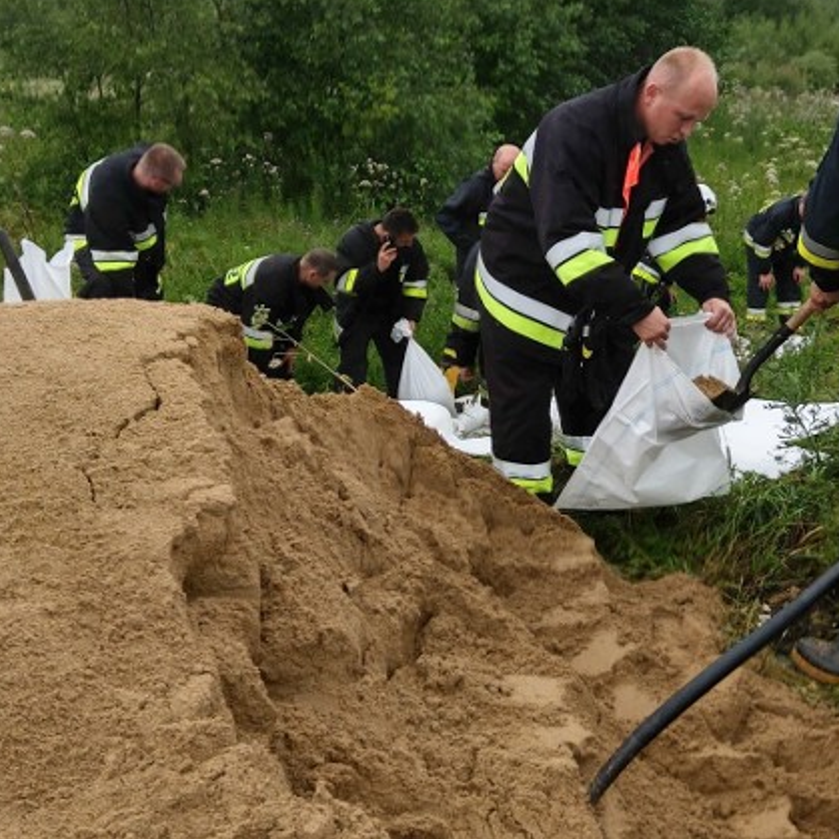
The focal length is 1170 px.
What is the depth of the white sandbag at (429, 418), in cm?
589.8
